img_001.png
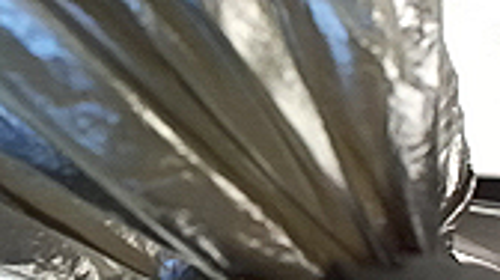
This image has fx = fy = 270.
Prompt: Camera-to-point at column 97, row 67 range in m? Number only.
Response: 0.081

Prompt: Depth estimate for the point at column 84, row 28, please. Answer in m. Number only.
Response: 0.082

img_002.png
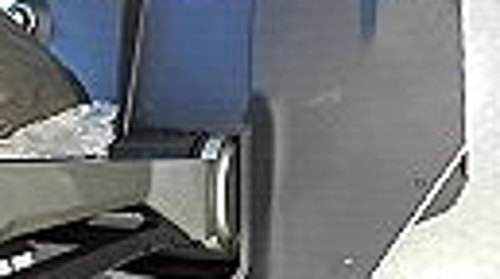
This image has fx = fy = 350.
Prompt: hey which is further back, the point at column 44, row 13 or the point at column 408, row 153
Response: point at column 44, row 13

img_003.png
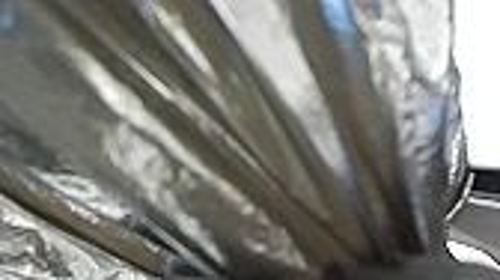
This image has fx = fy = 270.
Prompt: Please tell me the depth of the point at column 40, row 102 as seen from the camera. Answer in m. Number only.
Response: 0.088

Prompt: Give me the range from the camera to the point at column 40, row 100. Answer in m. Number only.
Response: 0.088

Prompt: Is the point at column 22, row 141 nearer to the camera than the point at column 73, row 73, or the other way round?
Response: point at column 73, row 73

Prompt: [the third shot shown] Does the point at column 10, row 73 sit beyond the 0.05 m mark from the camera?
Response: yes

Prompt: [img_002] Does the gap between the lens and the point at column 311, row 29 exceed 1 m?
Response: no

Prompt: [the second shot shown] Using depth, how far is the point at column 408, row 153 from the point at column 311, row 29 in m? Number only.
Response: 0.173

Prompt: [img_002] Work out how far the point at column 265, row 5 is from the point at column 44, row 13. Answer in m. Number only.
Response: 0.363

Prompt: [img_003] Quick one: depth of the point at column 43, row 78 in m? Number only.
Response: 0.084

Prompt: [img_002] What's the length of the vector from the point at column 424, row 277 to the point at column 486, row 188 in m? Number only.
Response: 0.183

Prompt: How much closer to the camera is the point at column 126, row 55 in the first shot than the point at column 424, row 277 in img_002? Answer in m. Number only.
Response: 0.528

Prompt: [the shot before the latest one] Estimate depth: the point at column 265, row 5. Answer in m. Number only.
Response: 0.422

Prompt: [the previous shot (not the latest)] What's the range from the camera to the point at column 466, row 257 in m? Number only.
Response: 0.595

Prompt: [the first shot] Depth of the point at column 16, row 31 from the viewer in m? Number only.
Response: 0.076

